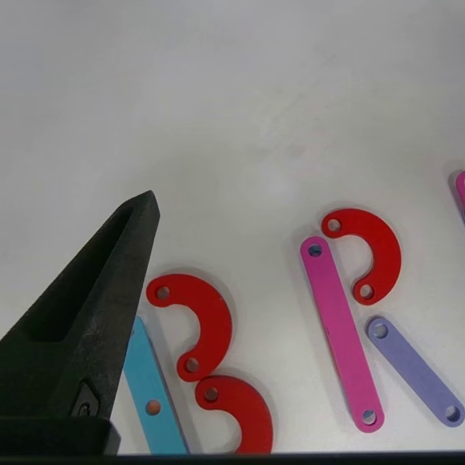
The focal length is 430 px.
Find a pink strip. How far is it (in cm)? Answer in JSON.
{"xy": [320, 269], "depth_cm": 28.9}
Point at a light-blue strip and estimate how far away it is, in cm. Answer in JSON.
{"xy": [161, 427], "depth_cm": 26.3}
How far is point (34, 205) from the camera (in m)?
0.296
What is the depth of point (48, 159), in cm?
30.3
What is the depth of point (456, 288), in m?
0.302
